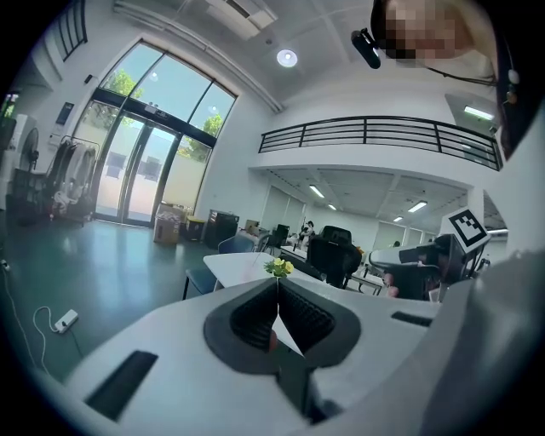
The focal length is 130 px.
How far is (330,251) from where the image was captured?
1.200 metres

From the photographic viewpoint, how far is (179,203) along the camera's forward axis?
2827 mm

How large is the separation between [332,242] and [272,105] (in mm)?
4646

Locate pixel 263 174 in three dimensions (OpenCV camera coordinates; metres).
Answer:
(-0.357, -1.468, 4.334)

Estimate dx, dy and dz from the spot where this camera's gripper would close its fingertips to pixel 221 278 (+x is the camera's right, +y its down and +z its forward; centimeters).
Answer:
(-26.4, 25.2, 46.4)

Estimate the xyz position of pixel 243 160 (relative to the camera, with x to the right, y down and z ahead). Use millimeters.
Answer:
(-907, -1698, 3674)

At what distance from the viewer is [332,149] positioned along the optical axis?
2261mm

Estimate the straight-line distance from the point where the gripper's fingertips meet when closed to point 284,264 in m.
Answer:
0.549

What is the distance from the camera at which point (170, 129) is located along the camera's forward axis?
7.214 ft

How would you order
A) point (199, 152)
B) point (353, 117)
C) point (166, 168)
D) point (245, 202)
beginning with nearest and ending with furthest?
point (353, 117), point (166, 168), point (199, 152), point (245, 202)

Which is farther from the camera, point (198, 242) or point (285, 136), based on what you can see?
point (285, 136)

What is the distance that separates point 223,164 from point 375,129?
12.186ft

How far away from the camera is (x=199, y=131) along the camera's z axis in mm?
2703

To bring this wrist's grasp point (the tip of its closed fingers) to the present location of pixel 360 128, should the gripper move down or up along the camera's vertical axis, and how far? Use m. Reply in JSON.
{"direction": "up", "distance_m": 1.897}

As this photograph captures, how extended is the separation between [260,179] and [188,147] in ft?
7.778

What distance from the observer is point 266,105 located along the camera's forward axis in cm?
366.4

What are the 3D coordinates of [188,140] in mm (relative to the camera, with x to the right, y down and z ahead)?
(-2150, -1928, 2617)

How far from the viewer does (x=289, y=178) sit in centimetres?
468.9

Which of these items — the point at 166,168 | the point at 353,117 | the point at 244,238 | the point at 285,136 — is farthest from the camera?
the point at 285,136

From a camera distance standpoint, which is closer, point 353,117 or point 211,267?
point 211,267

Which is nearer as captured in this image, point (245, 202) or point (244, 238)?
point (244, 238)

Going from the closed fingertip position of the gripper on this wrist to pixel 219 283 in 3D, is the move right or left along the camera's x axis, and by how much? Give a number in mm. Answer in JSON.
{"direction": "left", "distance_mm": 351}

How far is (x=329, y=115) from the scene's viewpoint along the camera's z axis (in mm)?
2580

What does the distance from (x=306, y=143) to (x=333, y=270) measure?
9.673ft

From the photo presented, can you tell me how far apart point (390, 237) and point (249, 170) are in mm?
6281

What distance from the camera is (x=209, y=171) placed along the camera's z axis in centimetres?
304.5

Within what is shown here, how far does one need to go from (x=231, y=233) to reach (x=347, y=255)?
2.517 meters
